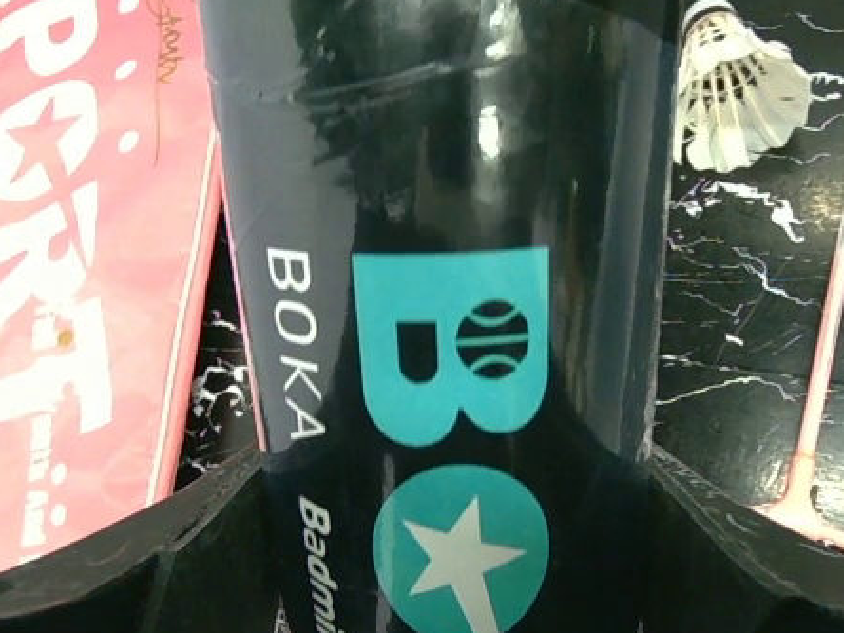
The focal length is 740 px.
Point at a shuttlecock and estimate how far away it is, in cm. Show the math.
Location: (742, 90)
Edges: (739, 167), (747, 27)
Size in the image = sqrt((747 - 739)**2 + (167 - 27)**2) = 140 px
True size ~ 6.3 cm
Distance from the camera = focal length * true size / size in the image = 740 * 6.3 / 140 = 33.3 cm
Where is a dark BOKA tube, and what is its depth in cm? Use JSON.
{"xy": [441, 76], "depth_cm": 7.9}
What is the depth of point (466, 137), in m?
0.081
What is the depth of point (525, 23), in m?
0.079
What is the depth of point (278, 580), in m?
0.129
